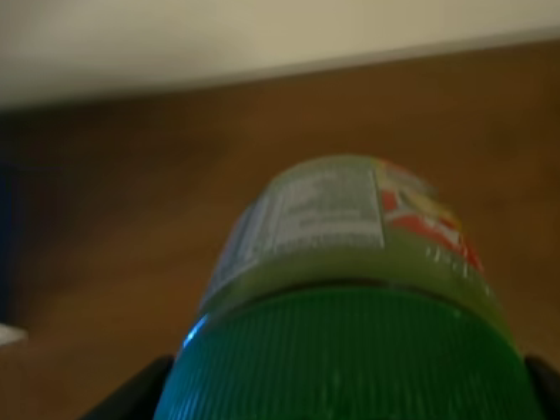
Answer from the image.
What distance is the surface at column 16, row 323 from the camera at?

28.4 cm

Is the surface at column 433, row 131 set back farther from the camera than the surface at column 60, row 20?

Yes

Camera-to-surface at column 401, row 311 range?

6.8 cm

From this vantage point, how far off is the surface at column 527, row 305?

25.8 cm

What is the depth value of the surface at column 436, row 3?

25.9 cm

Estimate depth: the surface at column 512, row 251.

26.7 cm

